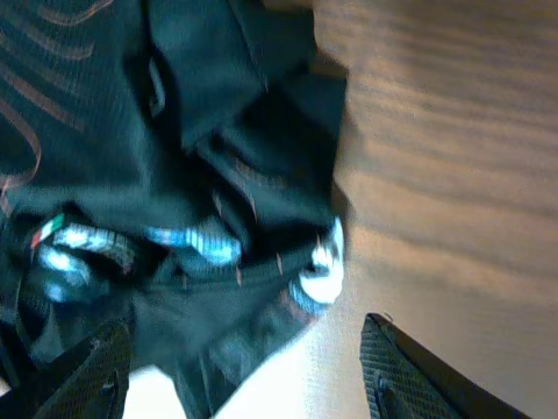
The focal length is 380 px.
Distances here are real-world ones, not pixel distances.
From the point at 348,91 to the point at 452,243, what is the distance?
0.088m

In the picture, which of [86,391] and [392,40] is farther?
[392,40]

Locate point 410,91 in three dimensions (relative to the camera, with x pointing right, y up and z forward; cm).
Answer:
(5.4, 4.9, 16.1)

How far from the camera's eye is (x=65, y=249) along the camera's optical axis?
14.4 centimetres

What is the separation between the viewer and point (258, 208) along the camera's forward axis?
0.472ft

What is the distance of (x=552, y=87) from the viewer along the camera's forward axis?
16.0 centimetres

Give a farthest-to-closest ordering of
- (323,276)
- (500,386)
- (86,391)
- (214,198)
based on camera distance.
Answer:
(500,386) > (323,276) > (214,198) > (86,391)

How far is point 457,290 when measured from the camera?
0.195 metres

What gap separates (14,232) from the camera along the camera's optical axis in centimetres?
14.4

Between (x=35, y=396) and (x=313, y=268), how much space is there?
11.6 cm

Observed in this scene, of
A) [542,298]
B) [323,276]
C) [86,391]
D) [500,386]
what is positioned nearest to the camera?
[86,391]

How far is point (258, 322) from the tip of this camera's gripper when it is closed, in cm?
8.5

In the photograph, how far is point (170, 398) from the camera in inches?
9.09

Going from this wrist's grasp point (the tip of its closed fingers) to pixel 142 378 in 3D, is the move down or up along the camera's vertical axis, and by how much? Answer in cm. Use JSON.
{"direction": "down", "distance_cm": 7.0}

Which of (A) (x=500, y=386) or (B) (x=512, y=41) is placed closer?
(B) (x=512, y=41)

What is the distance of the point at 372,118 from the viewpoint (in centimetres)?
16.6

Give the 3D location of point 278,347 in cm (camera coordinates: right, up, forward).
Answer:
(-0.1, -6.8, 18.7)

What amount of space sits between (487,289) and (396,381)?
145 mm

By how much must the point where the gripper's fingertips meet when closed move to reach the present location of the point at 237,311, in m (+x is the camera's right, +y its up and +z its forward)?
(-0.009, -0.009, 0.066)

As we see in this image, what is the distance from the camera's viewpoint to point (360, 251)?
0.189 metres

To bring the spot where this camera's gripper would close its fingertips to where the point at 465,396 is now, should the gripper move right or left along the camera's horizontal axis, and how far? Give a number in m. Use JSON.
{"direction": "right", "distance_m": 0.039}

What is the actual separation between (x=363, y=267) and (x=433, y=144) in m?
0.066

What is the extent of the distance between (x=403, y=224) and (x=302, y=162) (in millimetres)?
65

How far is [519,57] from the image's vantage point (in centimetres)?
15.6

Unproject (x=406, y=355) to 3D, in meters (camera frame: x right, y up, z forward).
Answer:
(0.024, -0.028, 0.075)

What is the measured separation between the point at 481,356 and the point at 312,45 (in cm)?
18.0

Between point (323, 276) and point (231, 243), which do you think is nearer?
point (231, 243)
